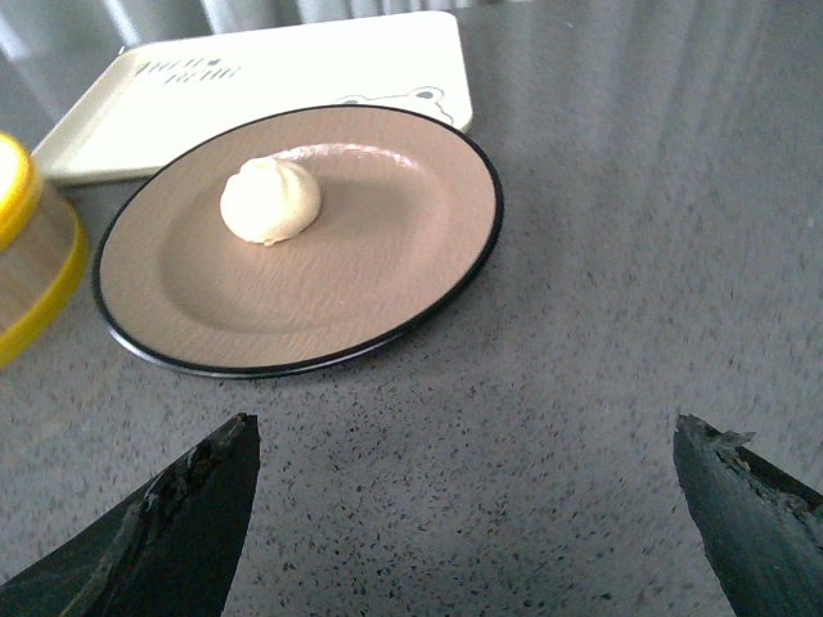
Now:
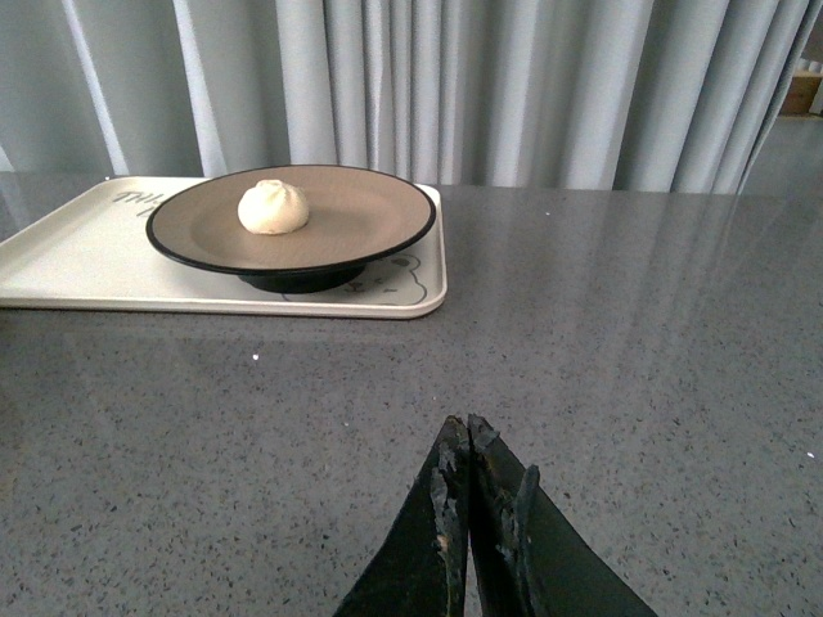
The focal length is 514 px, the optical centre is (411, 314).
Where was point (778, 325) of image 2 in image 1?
[804, 109]
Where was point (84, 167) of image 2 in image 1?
[98, 42]
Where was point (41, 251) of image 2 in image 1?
[90, 131]
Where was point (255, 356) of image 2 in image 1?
hidden
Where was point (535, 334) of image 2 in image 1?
[559, 148]
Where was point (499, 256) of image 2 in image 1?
[521, 77]
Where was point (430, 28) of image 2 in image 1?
out of view
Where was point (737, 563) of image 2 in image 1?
[731, 310]
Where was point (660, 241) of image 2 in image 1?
[689, 38]
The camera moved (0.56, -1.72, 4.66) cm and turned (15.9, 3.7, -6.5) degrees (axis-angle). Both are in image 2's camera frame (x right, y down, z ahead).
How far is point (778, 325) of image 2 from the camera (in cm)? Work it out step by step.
In image 1: (804, 109)
Lens distortion: small
With the camera's turn undone = (804, 109) rotated by (-15.9, -3.7, 6.5) degrees = (745, 305)
Parallax in x = 745 − 778 = -33 px
Pixels from centre = 745 − 411 = 334 px
Depth = (focal length × move right − pixels from centre × move ahead) / parallax = (514 × 0.56 − 334 × 4.66) / (-33) = (287.84 − 1556.44) / (-33) = -1268.6 / (-33) = 38.4 cm
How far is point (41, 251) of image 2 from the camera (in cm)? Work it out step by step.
In image 1: (90, 131)
Lens distortion: small
With the camera's turn undone = (90, 131) rotated by (-15.9, -3.7, 6.5) degrees = (80, 241)
Parallax in x = 80 − 41 = 39 px
Pixels from centre = 80 − 411 = -331 px
Depth = (focal length × move right − pixels from centre × move ahead) / parallax = (514 × 0.56 − (-331) × 4.66) / 39 = (287.84 − (-1542.46)) / 39 = 1830.3 / 39 = 46.9 cm
